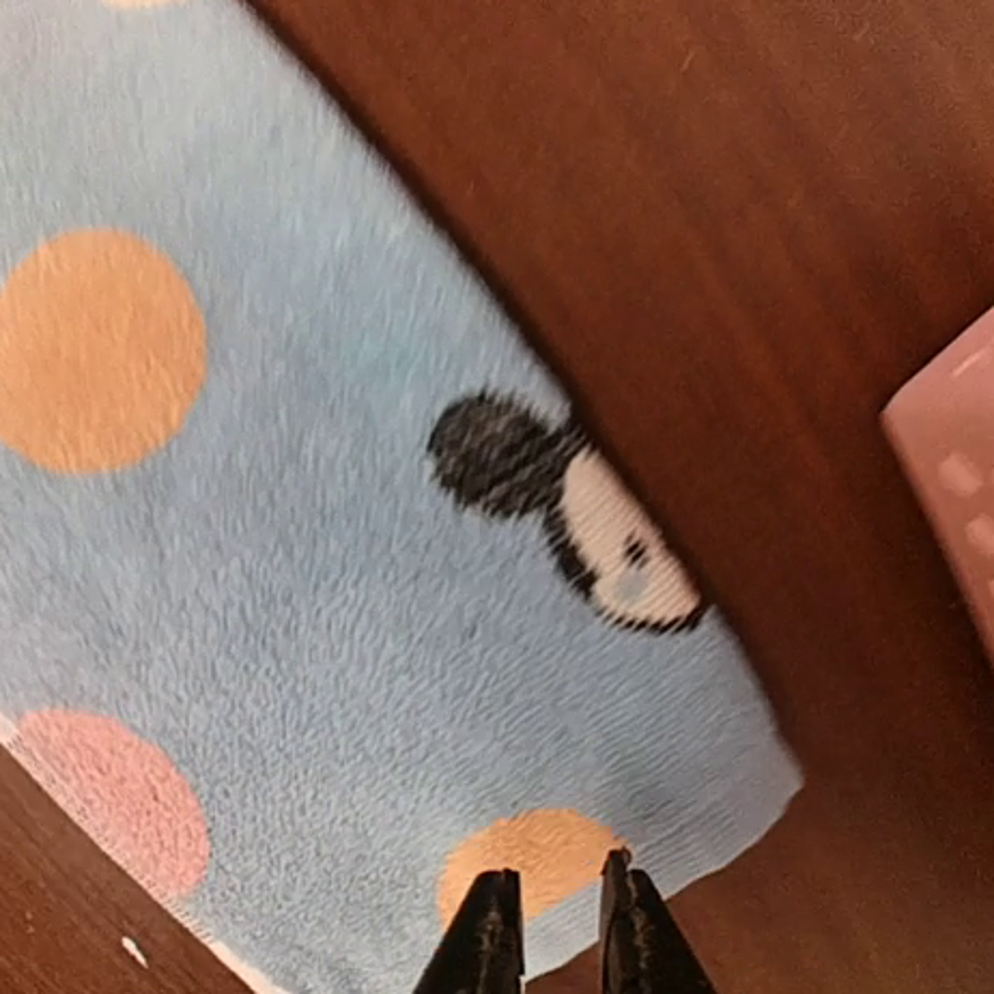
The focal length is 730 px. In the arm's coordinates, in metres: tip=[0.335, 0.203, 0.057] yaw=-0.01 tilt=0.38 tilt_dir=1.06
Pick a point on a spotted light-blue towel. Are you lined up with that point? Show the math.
Spotted light-blue towel: pixel (237, 515)
Spot straight below the gripper: (518, 773)
Gap right in the picture ≈ -0.050 m
Gap up in the picture ≈ 0.053 m
Picture right, in the arm's axes = (cos(yaw), sin(yaw)) = (cos(-0.01), sin(-0.01)) = (1.000, -0.010)
Picture up, in the arm's axes = (-sin(yaw), cos(yaw)) = (0.010, 1.000)
Move = gap right · picture right + gap up · picture up = -0.050 · (1.000, -0.010) + 0.053 · (0.010, 1.000) = (-0.049, 0.053) m
Goal = tip + move = (0.335, 0.203) + (-0.049, 0.053) = (0.286, 0.256) m
Length of the move = √((-0.049)² + 0.053²) = 0.072 m
Lined up (within 0.02 m)? 0.072 ≥ 0.02, so no
